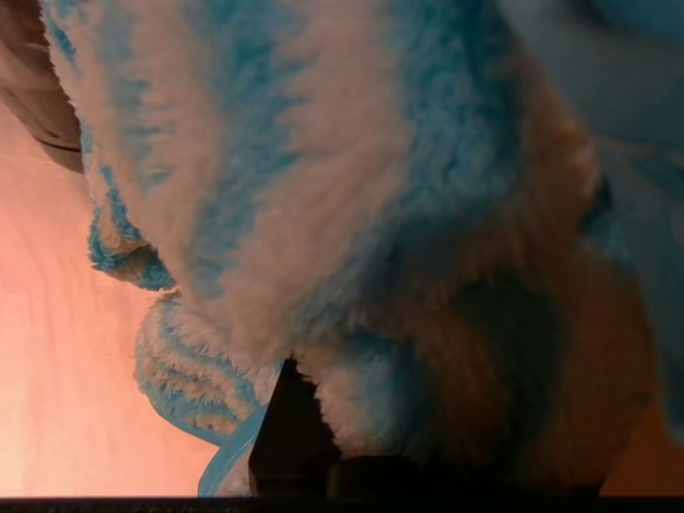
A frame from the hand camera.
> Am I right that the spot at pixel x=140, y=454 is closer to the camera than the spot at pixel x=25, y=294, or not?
Yes
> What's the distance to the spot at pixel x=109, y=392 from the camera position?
26.3 centimeters
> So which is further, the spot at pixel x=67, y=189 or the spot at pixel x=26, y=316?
The spot at pixel x=67, y=189
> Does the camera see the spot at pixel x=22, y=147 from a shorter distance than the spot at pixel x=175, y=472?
No
